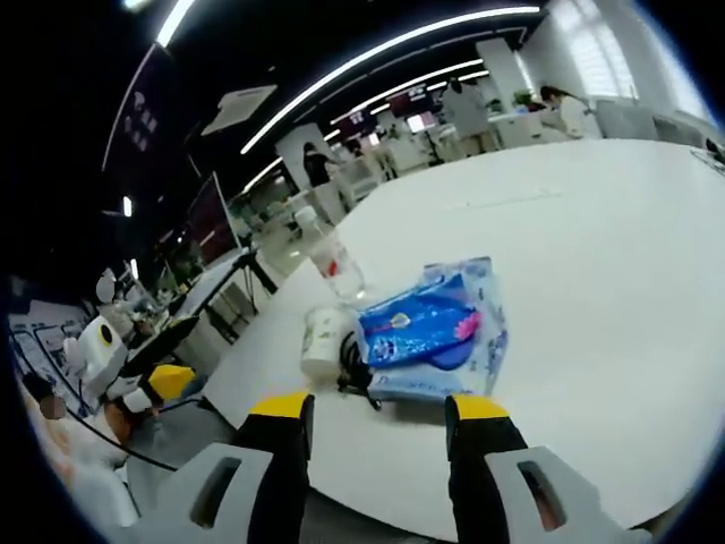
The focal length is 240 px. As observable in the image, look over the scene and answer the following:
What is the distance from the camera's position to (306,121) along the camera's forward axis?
13.204 feet

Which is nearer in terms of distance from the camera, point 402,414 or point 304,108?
point 402,414

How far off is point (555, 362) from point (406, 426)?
0.527 ft

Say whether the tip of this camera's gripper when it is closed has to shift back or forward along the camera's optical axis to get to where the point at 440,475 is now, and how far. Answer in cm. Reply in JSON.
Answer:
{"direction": "forward", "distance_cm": 2.0}

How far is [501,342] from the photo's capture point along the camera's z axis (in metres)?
0.219

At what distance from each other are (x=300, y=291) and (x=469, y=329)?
439 mm

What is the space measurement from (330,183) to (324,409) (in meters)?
3.740

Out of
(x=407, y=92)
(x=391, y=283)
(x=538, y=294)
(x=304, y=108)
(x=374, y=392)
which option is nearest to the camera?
(x=374, y=392)

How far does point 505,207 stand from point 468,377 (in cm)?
39.9

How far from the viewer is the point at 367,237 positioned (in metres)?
0.654

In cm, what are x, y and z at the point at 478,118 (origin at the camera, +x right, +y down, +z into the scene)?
(125.7, -196.2, 215.9)

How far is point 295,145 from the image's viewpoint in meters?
4.207

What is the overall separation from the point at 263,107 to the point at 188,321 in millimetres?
4270

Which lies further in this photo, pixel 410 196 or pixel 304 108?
pixel 304 108

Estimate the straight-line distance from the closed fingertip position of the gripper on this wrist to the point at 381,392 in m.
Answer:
0.088

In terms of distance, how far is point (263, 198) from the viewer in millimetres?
4495

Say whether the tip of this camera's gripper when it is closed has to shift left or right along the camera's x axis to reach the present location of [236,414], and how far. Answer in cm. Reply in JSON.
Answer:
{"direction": "left", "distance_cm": 24.4}

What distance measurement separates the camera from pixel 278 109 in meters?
3.280

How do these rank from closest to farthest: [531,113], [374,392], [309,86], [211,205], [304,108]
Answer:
[374,392] < [211,205] < [531,113] < [309,86] < [304,108]

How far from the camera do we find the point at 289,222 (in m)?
4.622

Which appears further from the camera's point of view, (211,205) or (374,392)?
(211,205)

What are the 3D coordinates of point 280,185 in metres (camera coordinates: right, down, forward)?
(-1.960, -2.062, 4.499)

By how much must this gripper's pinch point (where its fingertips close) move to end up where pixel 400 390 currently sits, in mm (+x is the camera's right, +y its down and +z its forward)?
(13, 40, 68)

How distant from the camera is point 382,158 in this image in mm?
3073

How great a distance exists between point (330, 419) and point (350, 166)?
3.198m

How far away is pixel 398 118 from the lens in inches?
114.88

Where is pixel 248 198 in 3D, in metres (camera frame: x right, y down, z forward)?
(-2.647, -1.786, 4.383)
